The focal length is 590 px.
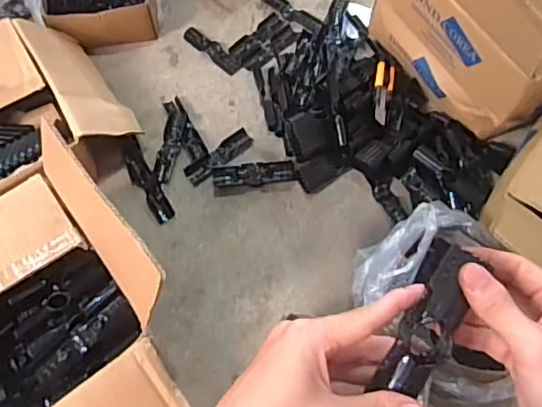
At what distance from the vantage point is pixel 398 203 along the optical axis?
3.160 ft

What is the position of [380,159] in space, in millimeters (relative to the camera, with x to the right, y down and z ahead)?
(175, -75, 944)

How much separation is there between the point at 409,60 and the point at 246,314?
506 mm

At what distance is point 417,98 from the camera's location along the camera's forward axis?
105.2cm

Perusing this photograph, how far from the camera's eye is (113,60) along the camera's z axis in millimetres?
1087

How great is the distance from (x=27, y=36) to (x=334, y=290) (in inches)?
24.92

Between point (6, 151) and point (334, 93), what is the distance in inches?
20.99

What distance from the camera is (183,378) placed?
865 mm

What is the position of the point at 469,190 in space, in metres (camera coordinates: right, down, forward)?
(0.318, -0.025, 0.950)

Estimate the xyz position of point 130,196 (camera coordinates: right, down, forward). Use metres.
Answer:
(-0.228, -0.015, 0.955)

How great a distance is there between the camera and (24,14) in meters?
1.09

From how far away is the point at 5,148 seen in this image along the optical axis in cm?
90.9

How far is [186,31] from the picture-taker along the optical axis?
1088mm

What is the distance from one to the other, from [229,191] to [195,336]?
23.5 centimetres

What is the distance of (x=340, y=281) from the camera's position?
914mm

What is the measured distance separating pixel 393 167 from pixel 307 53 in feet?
0.91

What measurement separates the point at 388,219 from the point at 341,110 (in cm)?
19.3

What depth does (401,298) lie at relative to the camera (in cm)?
40.1
